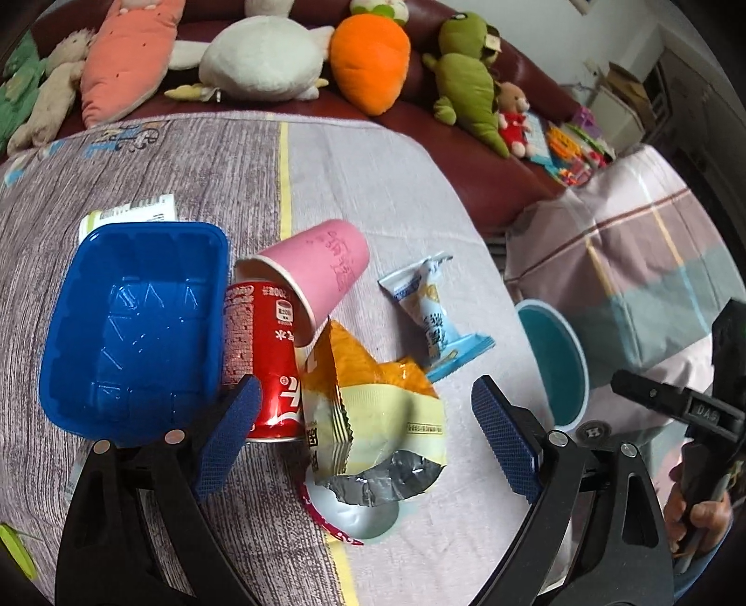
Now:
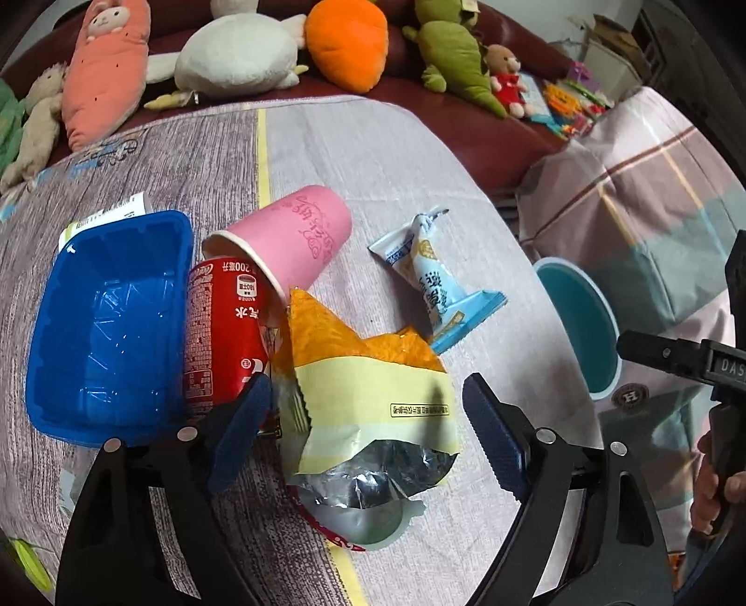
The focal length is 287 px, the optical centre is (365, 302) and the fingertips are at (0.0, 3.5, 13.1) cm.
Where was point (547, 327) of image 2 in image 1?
[523, 367]
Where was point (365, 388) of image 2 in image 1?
[391, 410]
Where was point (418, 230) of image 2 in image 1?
[426, 274]
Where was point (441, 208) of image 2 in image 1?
[446, 254]
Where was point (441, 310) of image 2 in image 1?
[441, 347]
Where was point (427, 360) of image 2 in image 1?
[423, 387]
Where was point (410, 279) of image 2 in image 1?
[415, 316]
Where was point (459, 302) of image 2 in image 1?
[456, 341]
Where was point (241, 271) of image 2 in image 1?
[280, 297]
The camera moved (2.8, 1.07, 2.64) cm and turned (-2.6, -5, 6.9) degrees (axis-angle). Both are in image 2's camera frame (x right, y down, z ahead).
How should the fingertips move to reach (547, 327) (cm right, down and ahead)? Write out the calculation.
In image 1: (523, 367)
Lens distortion: too large to triangulate
Depth ≈ 23.4 cm
Right of the camera ≈ 17.4 cm
Down from the camera ≈ 2.3 cm
From the fingertips = (right, down, depth) − fingertips = (17.4, 2.3, 23.4) − (0.0, 3.5, 13.1) = (17.4, -1.2, 10.3) cm
Between the fingers? no
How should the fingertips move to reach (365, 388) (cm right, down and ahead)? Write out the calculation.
In image 1: (391, 410)
Lens distortion: small
Corrected for the turn = (391, 410) rotated by (2.6, 5, -6.9) degrees = (428, 391)
Disparity in x = 428 − 365 = 63 px
Pixels from centre = 428 − 365 = 63 px
Depth = (focal length × move right − pixels from centre × move ahead) / disparity = (287 × 2.8 − 63 × 2.64) / 63 = (803.6 − 166.32) / 63 = 637.28 / 63 = 10.1 cm
Right of the camera = (x − centre x) × depth / focal length = (365 − 365) × 10.1 / 287 = 0.0 cm
Down from the camera = (y − centre y) × depth / focal length = (388 − 302) × 10.1 / 287 = 3.0 cm
From the fingertips = (right, down, depth) − fingertips = (0.0, 3.0, 10.1) − (0.0, 3.5, 13.1) = (0.0, -0.5, -3.0) cm
Between the fingers? maybe
